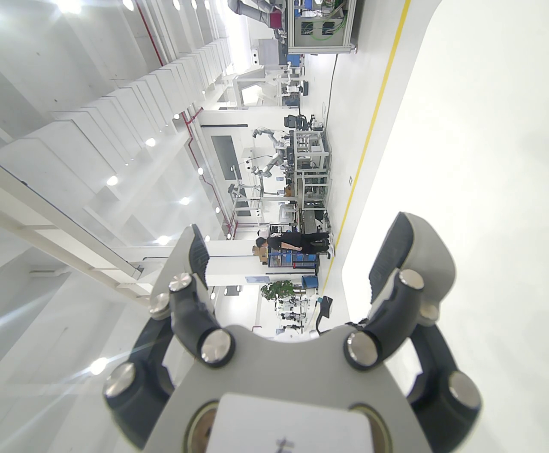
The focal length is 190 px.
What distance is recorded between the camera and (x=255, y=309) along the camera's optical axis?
6925 millimetres

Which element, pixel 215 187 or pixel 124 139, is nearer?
pixel 124 139

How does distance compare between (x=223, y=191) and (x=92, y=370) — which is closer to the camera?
(x=92, y=370)

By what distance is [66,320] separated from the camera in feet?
11.716

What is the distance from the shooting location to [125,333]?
469.5 centimetres

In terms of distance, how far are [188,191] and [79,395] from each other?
4875 millimetres

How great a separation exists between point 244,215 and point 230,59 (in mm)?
4988

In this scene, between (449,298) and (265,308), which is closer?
(449,298)

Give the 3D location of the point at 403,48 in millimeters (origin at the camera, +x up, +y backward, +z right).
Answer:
(1374, -1606, 945)

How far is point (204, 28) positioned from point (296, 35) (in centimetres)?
472.5

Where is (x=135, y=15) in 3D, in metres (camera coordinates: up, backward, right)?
(3.804, -3.685, -3.020)

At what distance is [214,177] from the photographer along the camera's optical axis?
6874mm

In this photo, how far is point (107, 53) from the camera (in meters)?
3.397

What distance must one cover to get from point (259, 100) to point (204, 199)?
12.773ft

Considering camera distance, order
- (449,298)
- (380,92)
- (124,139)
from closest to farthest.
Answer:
(449,298) → (380,92) → (124,139)

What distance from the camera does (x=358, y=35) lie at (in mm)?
2552

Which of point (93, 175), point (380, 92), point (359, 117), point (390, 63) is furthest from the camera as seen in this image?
point (93, 175)

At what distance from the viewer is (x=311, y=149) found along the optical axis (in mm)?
4147

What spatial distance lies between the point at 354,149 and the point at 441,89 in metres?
2.612

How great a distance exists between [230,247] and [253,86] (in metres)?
5.176

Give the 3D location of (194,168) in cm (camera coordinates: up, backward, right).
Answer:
(136.4, -604.3, -305.1)

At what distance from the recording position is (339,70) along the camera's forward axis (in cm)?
341.5

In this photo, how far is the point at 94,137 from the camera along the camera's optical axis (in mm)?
2832
